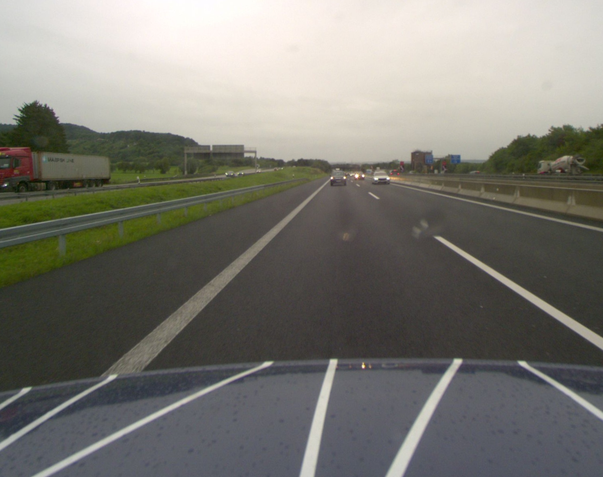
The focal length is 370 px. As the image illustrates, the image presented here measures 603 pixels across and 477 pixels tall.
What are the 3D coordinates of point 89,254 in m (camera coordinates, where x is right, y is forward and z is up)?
(-4.47, 8.52, -0.26)

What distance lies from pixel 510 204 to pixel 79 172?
40.6m

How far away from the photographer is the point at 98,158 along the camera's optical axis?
142 ft

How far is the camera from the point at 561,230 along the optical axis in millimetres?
9005

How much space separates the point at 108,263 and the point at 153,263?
3.18 feet

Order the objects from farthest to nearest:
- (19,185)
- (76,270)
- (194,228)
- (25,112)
(25,112) → (19,185) → (194,228) → (76,270)

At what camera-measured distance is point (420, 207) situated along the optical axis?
15327 millimetres

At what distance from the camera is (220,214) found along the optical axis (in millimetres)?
16202

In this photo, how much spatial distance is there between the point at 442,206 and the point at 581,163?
1681 inches

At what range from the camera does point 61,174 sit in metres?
36.8

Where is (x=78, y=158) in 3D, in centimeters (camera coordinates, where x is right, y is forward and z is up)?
(-2270, 3938, 841)

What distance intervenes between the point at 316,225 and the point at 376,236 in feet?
8.90

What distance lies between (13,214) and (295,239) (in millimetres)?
8646

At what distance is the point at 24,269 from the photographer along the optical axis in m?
7.42

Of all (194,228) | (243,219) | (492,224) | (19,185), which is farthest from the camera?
(19,185)

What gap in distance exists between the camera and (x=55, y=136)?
80.1m

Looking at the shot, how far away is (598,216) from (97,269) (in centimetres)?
1208

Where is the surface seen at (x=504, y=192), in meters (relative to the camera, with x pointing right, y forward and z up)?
(8.90, 15.17, 1.97)

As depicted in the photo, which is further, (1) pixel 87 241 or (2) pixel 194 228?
(2) pixel 194 228

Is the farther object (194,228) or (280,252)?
(194,228)

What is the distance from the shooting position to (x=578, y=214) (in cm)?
1015

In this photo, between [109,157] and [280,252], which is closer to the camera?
[280,252]

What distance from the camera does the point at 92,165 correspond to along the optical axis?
138ft
